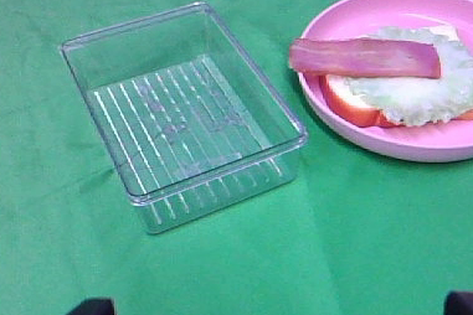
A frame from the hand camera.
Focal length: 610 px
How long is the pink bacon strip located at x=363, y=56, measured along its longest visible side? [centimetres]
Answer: Approximately 12.4 cm.
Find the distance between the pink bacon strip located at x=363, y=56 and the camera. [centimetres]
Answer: It's roughly 51.0 cm from the lens.
